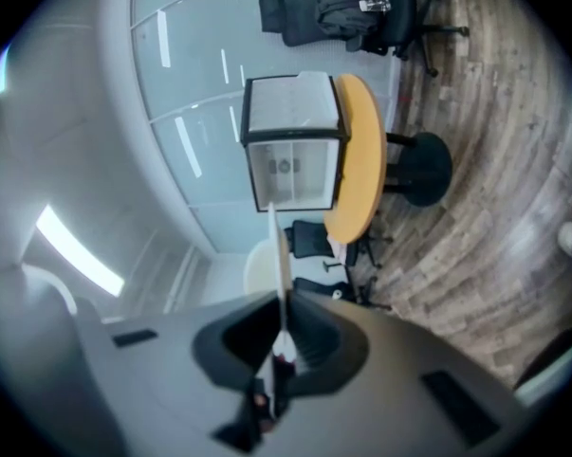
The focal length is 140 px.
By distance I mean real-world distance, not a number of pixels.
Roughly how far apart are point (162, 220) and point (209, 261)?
44.50 inches

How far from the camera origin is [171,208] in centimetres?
168.1

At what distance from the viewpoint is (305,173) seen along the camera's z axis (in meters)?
0.868

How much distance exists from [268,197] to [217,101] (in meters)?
0.949

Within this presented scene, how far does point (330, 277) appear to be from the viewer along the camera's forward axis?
6.041 feet

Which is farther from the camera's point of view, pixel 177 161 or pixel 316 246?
pixel 316 246

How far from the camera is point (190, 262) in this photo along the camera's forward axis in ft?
7.052

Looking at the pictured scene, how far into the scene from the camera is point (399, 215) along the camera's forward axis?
1.115 m

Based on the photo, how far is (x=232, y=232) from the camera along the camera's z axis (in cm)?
202.9

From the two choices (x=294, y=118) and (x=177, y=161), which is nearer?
(x=294, y=118)

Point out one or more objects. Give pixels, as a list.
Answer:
- plate (279, 258)

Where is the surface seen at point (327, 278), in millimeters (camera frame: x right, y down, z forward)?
(562, 674, 1843)

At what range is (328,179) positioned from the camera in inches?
30.17

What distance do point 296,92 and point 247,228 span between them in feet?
5.562

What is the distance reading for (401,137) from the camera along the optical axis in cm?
77.7

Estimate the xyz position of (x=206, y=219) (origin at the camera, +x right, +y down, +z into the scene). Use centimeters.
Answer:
(-111.3, -12.1, 183.8)

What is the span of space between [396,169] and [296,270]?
171.1cm
